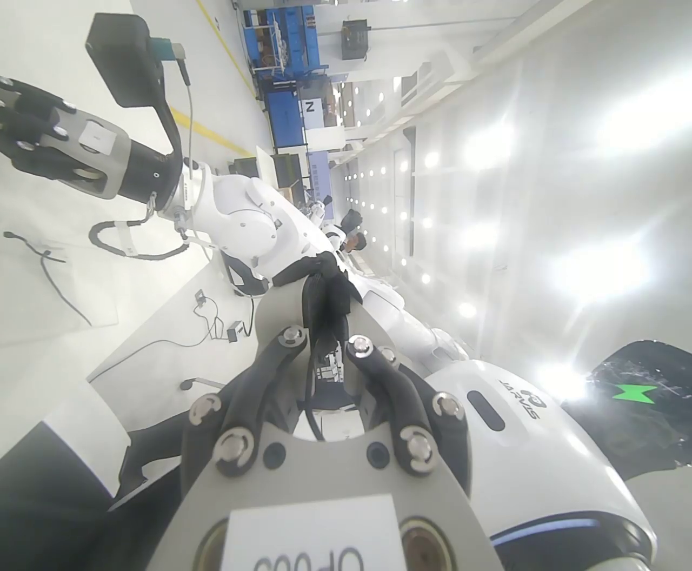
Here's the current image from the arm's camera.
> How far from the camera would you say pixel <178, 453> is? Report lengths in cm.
87.9 centimeters.
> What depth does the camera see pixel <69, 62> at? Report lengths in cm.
32.2 centimeters.
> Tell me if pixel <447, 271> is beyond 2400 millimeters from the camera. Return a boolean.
True
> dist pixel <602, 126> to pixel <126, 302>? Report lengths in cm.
507.4 centimeters.
